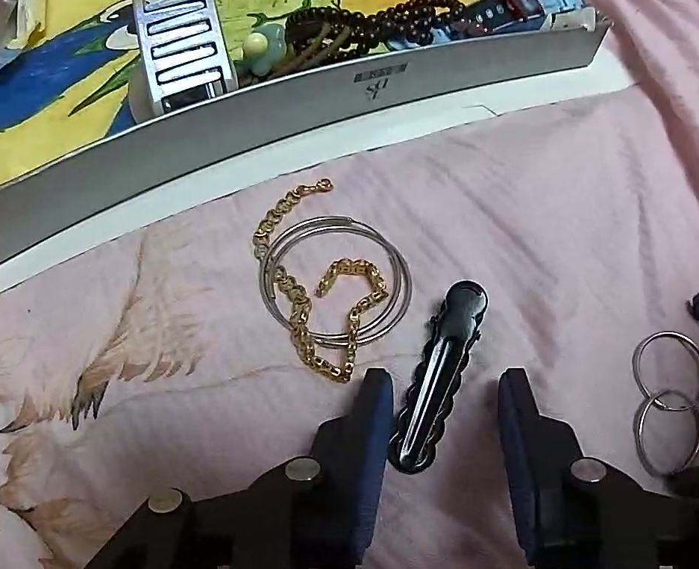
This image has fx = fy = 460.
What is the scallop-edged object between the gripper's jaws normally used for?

It is normally used for holding hair in place.

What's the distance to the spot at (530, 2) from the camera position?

~7.1 inches

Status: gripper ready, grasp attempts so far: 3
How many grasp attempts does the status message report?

The status message reports 3 grasp attempts.

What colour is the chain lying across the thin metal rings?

Gold

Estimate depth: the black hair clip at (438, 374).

~4.7 inches

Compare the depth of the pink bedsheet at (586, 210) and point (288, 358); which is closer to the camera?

point (288, 358)

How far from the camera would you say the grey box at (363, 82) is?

~6.6 inches

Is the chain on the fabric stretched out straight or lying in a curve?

It is lying in a loose, winding curve.

